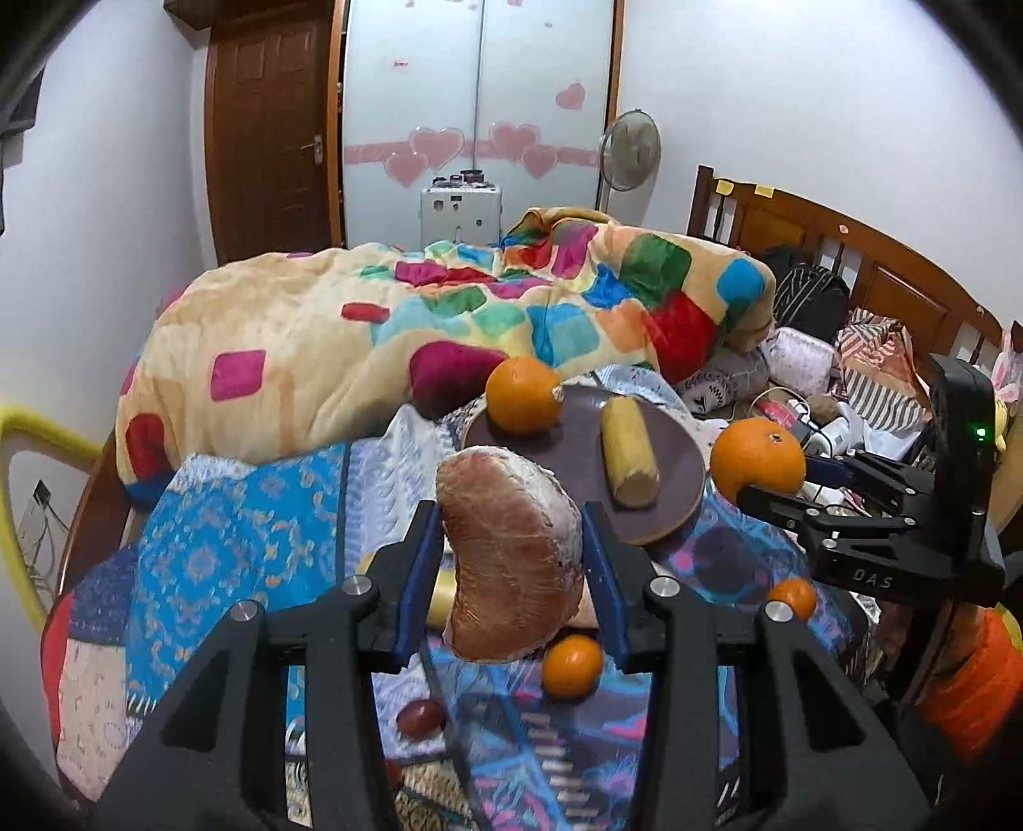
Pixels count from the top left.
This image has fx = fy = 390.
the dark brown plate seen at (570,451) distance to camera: 325 millimetres.
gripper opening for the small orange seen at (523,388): 63 millimetres.
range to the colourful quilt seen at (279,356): 484 millimetres.
